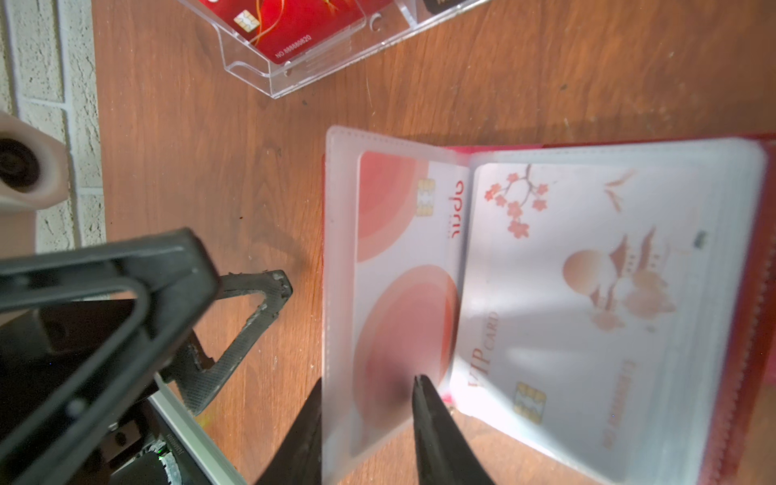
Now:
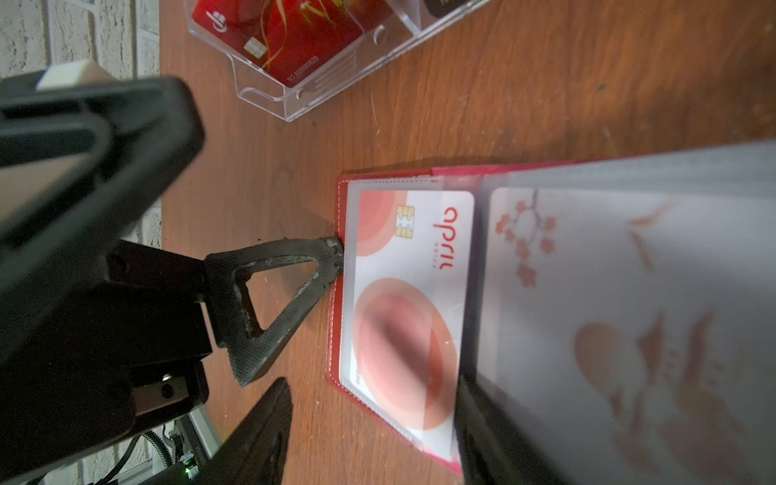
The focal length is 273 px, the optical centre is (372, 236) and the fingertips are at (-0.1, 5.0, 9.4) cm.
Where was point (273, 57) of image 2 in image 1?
[264, 33]
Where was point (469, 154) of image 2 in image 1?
[458, 136]
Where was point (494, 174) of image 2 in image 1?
[488, 153]
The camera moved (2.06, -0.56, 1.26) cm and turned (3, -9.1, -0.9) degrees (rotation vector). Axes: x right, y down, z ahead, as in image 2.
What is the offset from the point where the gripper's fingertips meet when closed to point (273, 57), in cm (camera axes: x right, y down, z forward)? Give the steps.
Same point in image 1: (264, 33)
Lens distortion: small
With the camera's turn undone = (264, 33) rotated by (-3, 9.1, 0.9) degrees = (317, 62)
Parallax in x = 317 - 273 = 44 px
Pixels from centre = 317 - 372 = -55 px
Depth = (focal length * move right - pixels from centre * move ahead) / parallax = (273 * 2.06 - (-55) * 1.26) / 44 = (562.38 - (-69.3)) / 44 = 631.68 / 44 = 14.4 cm
Right of the camera ≈ -5.2 cm
Down from the camera ≈ -8.9 cm
Offset = (right, down, depth) - fingertips = (-5.2, -8.9, 14.4) - (-0.1, 5.0, 9.4) = (-5.1, -13.9, 5.0) cm
Between the fingers? no
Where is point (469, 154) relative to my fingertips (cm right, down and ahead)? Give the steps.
Same point in image 1: (458, 136)
Lens distortion: small
With the camera's turn undone = (458, 136) rotated by (-3, 9.1, 0.9) degrees = (508, 148)
Parallax in x = 508 - 469 = 39 px
Pixels from centre = 508 - 372 = 136 px
Depth = (focal length * move right - pixels from centre * move ahead) / parallax = (273 * 2.06 - 136 * 1.26) / 39 = (562.38 - 171.36) / 39 = 391.02 / 39 = 10.0 cm
Right of the camera ≈ 3.6 cm
Down from the camera ≈ -2.8 cm
Offset = (right, down, depth) - fingertips = (3.6, -2.8, 10.0) - (-0.1, 5.0, 9.4) = (3.7, -7.8, 0.6) cm
Between the fingers? no
